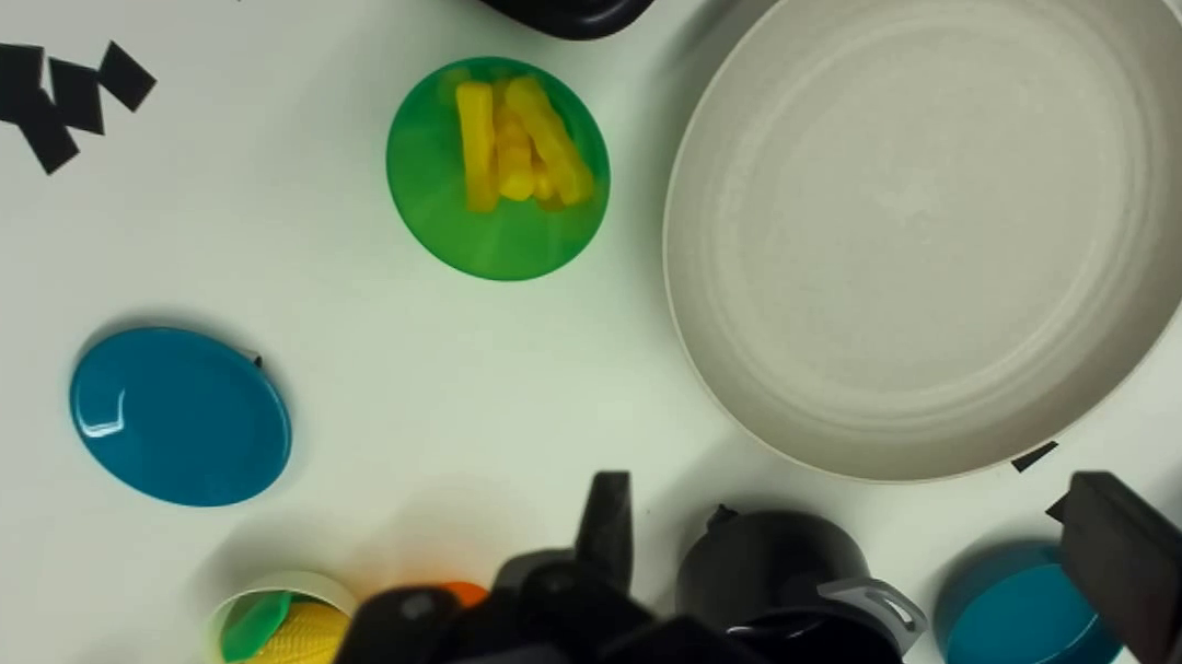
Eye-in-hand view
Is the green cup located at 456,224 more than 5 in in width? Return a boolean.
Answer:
False
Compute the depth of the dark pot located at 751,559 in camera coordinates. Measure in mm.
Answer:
~393 mm.
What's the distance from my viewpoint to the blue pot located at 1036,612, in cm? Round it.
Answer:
~47 cm.
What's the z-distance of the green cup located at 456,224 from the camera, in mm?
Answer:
~307 mm.
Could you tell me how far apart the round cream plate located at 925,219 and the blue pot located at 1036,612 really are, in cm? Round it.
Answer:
~25 cm.
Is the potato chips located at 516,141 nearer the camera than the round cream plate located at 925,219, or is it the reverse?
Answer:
The potato chips.
